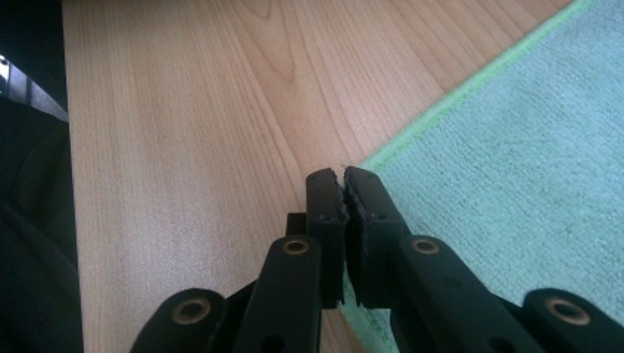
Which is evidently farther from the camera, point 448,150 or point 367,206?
point 448,150

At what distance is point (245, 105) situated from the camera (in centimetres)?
13.6

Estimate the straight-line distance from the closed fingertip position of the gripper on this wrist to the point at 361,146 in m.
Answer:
0.024

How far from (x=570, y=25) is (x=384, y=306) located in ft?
0.474

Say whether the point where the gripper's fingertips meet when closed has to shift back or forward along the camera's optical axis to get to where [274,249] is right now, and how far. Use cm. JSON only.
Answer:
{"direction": "back", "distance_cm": 4.3}

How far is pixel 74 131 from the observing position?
5.50 inches

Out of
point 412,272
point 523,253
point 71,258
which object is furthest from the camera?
point 71,258

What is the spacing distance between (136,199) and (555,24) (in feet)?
0.617

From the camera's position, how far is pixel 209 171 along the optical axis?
126mm

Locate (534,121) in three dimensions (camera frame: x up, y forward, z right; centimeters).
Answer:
(2.1, 12.0, 8.4)

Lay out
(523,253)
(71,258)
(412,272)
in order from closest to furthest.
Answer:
(412,272) → (523,253) → (71,258)

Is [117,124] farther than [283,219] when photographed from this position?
Yes

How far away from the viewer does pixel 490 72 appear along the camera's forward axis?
0.425 feet

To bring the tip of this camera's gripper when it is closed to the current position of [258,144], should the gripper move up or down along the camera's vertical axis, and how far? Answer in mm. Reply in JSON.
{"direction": "up", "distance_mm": 19}

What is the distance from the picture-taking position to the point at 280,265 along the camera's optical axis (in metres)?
0.065

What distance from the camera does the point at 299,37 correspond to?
147mm

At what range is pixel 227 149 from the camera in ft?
0.422

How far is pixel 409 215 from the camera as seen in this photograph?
109mm

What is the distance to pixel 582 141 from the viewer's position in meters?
0.115

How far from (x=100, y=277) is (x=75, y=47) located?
0.387ft

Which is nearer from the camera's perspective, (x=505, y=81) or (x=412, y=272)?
(x=412, y=272)

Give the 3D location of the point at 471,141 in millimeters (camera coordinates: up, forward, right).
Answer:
(13, 120, 60)

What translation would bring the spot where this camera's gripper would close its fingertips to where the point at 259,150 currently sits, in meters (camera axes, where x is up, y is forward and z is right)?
(0.017, 0.015, -0.029)

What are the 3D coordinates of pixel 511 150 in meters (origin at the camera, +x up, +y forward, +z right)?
(0.009, 0.117, 0.073)

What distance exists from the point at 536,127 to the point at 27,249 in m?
0.206

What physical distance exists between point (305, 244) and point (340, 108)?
7.4 centimetres

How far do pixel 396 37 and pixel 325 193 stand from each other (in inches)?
3.62
